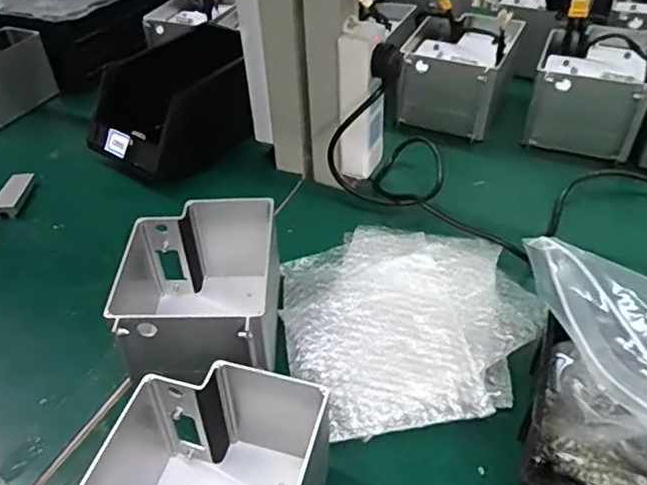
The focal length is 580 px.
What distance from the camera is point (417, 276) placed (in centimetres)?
58.5

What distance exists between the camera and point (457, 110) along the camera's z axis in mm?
767

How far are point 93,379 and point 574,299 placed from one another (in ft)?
1.327

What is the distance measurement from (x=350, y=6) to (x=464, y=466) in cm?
44.3

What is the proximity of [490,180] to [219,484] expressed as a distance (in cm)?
50.1

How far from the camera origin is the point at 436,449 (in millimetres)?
472

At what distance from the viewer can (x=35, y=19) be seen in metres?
0.895

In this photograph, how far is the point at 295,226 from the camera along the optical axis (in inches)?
26.64

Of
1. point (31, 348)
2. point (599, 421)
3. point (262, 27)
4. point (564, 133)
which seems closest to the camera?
point (599, 421)

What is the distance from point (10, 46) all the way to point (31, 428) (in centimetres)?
64.2

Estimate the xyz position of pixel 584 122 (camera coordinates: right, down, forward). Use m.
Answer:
(0.313, -0.145, 0.735)

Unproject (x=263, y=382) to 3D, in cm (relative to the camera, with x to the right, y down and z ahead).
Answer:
(-5.0, 11.5, 47.6)

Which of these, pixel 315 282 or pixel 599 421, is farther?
pixel 315 282

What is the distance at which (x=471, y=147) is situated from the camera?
795mm

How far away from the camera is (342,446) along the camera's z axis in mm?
466

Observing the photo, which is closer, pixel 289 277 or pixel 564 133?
pixel 289 277

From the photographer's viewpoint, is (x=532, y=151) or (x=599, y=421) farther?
(x=532, y=151)

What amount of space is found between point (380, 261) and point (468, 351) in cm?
13.4

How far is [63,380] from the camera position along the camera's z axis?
0.522 metres

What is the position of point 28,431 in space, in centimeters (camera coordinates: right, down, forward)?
(-25.6, 16.4, 48.4)

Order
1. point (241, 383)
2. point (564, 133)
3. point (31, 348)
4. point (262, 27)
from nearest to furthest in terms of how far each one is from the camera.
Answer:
point (241, 383) < point (31, 348) < point (262, 27) < point (564, 133)

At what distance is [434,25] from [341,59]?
11.98 inches

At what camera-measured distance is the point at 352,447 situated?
46.8 cm
